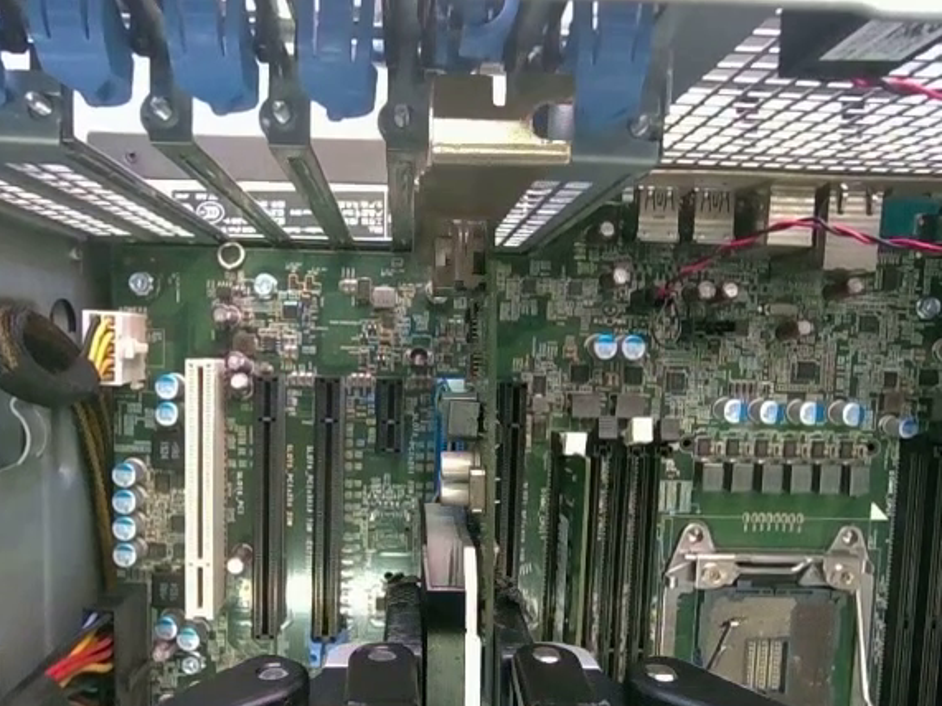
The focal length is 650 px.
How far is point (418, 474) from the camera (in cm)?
22.4
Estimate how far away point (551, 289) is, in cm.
22.0
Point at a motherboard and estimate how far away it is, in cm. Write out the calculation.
Position in the image: (683, 447)
Edge pixels: (116, 438), (895, 479)
Span in pixels = √((895 - 116)² + (479 - 438)²) = 780 px
True span ≈ 27.3 cm
Depth = focal length · true span / span in pixels = 650 · 27.3 / 780 = 22.8 cm
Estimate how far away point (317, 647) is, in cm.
21.8
